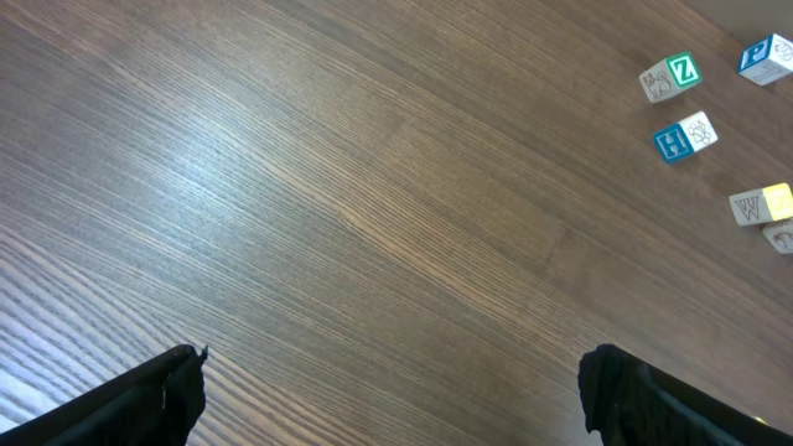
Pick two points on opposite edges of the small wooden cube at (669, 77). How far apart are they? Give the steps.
Physical span ≈ 3.2 cm
Edges: (661, 60), (677, 93)
Apparent span = sqrt((677 - 661)^2 + (93 - 60)^2) = 37 px
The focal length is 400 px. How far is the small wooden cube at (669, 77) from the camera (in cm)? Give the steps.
Depth = focal length * physical span / apparent span = 400 * 3.2 / 37 = 34.6 cm
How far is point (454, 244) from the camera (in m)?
0.317
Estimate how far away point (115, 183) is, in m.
0.279
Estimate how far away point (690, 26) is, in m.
0.408
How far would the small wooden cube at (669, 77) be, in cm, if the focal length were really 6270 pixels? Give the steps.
Depth = focal length * physical span / apparent span = 6270 * 3.2 / 37 = 542.3 cm
